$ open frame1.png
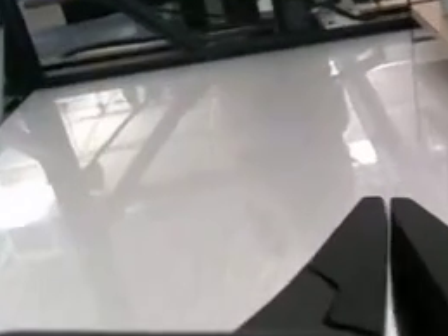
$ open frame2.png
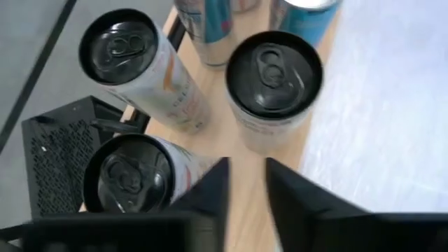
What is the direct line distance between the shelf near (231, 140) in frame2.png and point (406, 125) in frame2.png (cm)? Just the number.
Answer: 22.5
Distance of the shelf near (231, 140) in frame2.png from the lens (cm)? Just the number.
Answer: 26.6
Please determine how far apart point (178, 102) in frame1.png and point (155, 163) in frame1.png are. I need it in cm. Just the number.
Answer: 13.8
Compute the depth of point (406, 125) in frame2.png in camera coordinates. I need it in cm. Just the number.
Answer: 28.6
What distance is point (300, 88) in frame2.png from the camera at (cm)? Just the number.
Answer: 12.7
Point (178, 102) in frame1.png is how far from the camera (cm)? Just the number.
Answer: 62.3
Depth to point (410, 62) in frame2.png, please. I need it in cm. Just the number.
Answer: 30.9
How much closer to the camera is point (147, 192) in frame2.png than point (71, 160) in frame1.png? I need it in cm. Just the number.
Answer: 42.8
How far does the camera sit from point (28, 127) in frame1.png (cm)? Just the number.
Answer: 64.4
